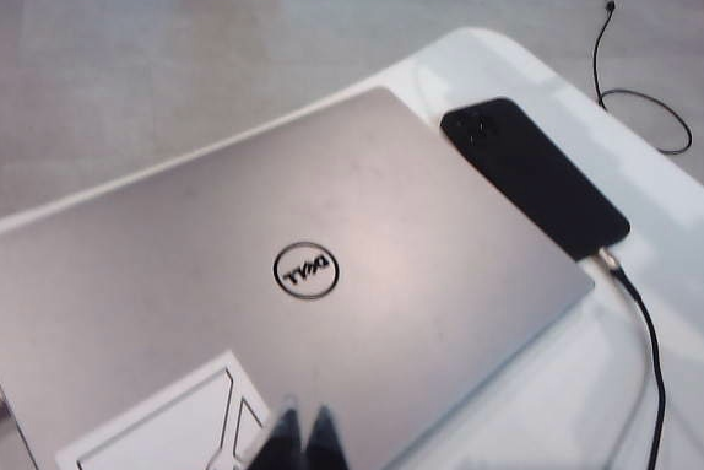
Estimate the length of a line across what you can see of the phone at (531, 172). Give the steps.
True span ≈ 16.2 cm
Edges: (466, 107), (605, 246)
Apparent span = sqrt((605 - 466)^2 + (246 - 107)^2) = 197 px
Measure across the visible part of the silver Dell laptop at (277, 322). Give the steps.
True span ≈ 32.5 cm
Edges: (18, 422), (532, 224)
Apparent span = sqrt((532 - 18)^2 + (422 - 224)^2) = 551 px
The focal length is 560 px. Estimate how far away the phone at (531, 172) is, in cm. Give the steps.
Depth = focal length * true span / apparent span = 560 * 16.2 / 197 = 46.1 cm
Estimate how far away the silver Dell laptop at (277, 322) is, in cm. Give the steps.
Depth = focal length * true span / apparent span = 560 * 32.5 / 551 = 33.0 cm
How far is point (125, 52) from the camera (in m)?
1.498
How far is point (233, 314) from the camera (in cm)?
31.2
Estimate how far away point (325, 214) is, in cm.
36.9
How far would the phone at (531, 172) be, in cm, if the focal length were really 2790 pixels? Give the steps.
Depth = focal length * true span / apparent span = 2790 * 16.2 / 197 = 229.4 cm
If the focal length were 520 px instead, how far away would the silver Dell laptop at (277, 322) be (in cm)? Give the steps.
Depth = focal length * true span / apparent span = 520 * 32.5 / 551 = 30.7 cm
